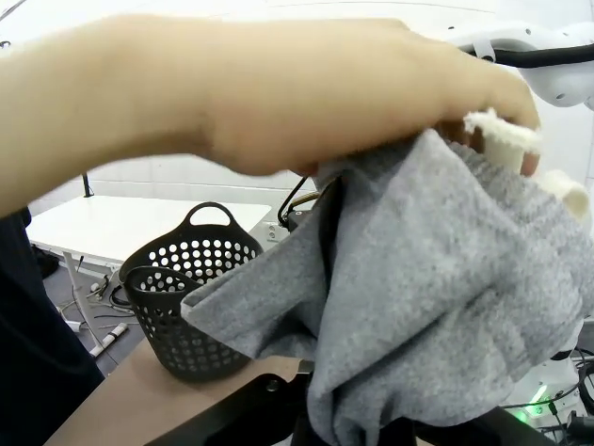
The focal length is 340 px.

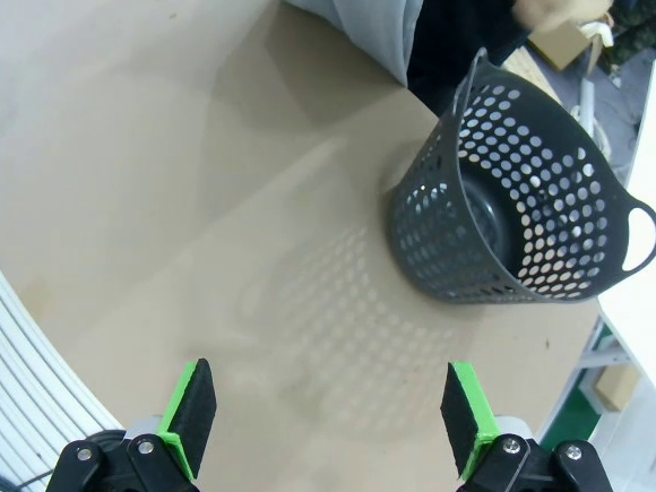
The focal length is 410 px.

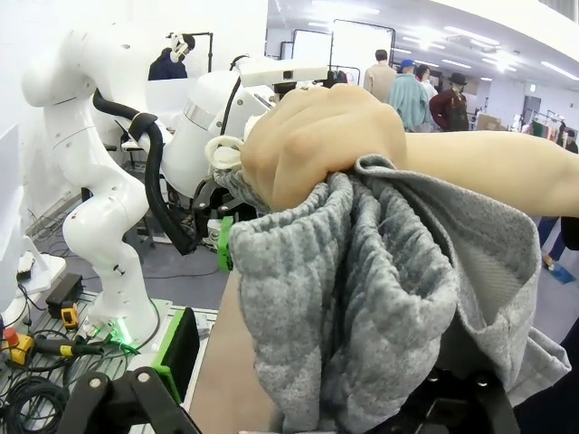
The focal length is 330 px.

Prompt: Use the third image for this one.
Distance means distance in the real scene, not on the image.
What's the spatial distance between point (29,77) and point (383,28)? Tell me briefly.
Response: It's about 4.472 meters.

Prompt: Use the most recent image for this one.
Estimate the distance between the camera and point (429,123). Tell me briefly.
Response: The depth is 3.502 meters.

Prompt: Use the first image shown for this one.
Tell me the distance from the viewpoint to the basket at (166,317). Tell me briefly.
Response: It's roughly 0.443 meters from the lens.

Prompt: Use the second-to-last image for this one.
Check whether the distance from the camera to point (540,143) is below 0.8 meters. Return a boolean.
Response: true

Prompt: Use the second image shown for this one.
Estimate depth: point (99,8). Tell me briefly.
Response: Its depth is about 0.499 meters.

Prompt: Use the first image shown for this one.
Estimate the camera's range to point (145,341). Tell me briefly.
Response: 0.611 meters or so.

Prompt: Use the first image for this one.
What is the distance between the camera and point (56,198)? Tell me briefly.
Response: Around 2.330 meters.

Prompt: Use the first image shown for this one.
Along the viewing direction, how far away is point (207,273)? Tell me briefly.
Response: About 0.648 meters from the camera.

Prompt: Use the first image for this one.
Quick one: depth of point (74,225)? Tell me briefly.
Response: That's 1.217 meters.

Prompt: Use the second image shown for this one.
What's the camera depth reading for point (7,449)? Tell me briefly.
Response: I'd say 0.323 meters.

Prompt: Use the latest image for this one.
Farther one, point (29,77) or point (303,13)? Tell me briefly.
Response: Point (303,13) is further away.

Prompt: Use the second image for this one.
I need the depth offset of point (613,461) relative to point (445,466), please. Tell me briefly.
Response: Something like 0.738 meters.

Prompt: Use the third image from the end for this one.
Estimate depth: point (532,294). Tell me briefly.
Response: Roughly 0.062 meters.

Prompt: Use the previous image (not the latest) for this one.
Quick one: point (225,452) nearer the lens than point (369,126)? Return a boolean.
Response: true

